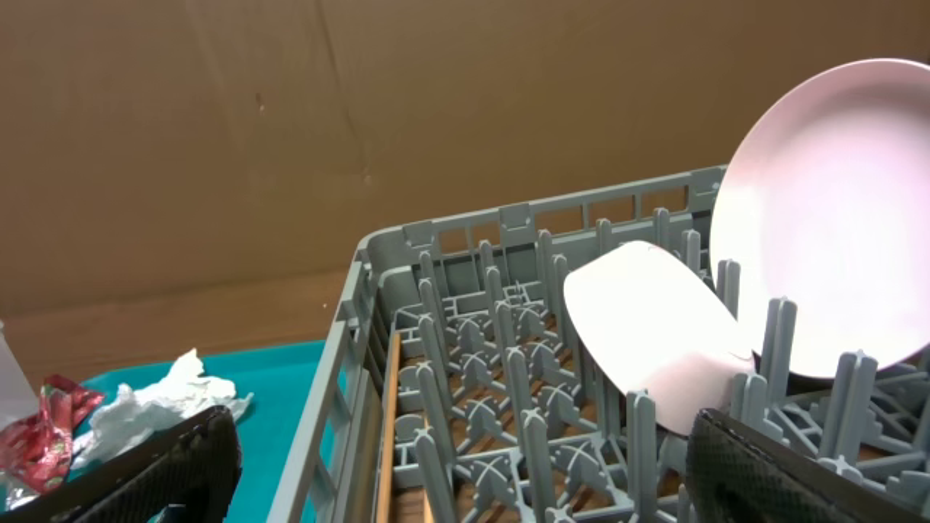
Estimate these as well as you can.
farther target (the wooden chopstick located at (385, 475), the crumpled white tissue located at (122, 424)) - the crumpled white tissue
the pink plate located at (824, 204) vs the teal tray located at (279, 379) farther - the teal tray
